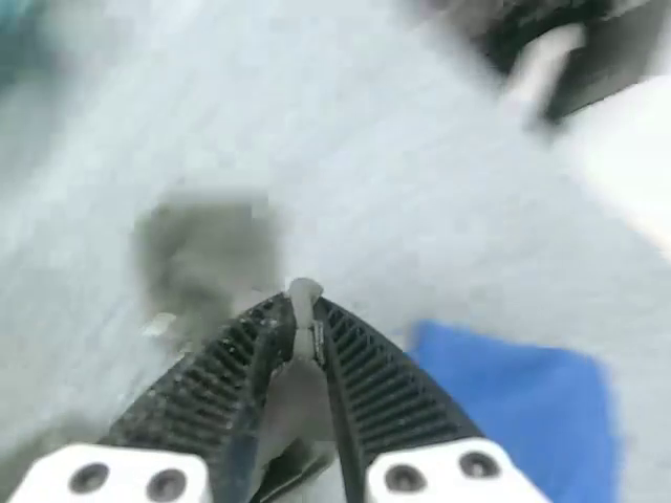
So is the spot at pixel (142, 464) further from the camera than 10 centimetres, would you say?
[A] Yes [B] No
B
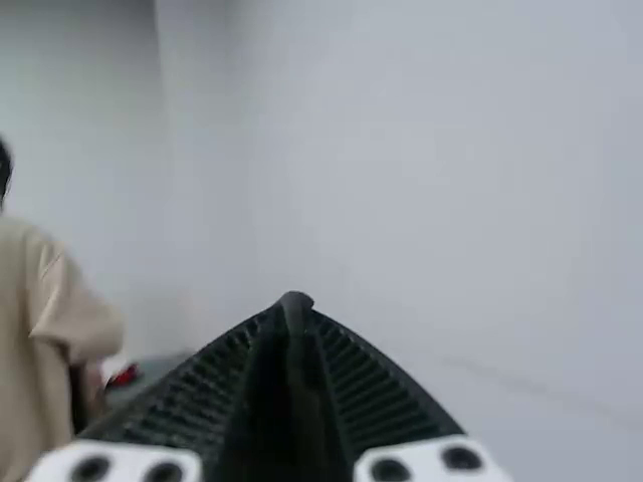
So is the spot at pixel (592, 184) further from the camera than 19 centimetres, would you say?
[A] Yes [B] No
A
